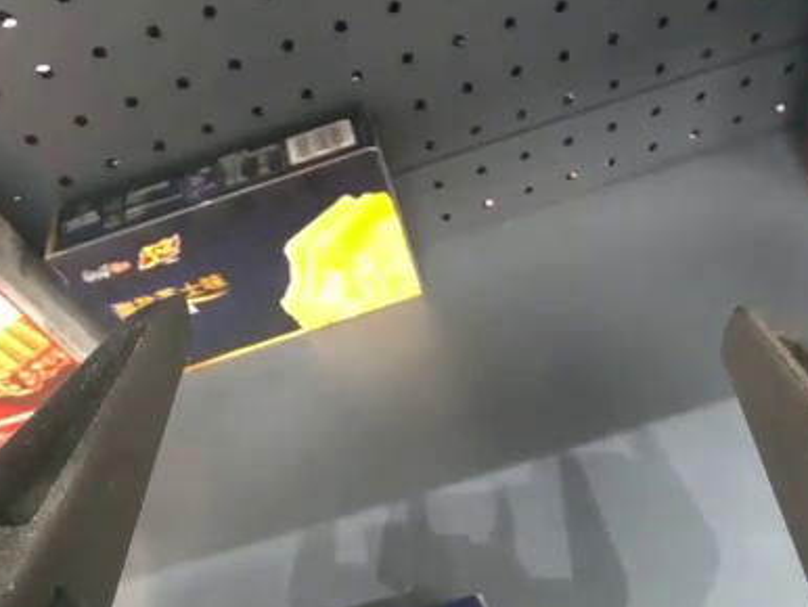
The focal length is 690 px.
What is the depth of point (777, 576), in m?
0.268
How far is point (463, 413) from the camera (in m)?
0.338
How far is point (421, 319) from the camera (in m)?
0.377
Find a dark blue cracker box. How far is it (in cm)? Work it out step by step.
Location: (260, 233)
Edges: (78, 302), (395, 200)
Size in the image = sqrt((395 - 78)**2 + (302 - 200)**2) = 333 px
Real size ~ 16.0 cm
Depth = focal length * real size / size in the image = 690 * 16.0 / 333 = 33.2 cm
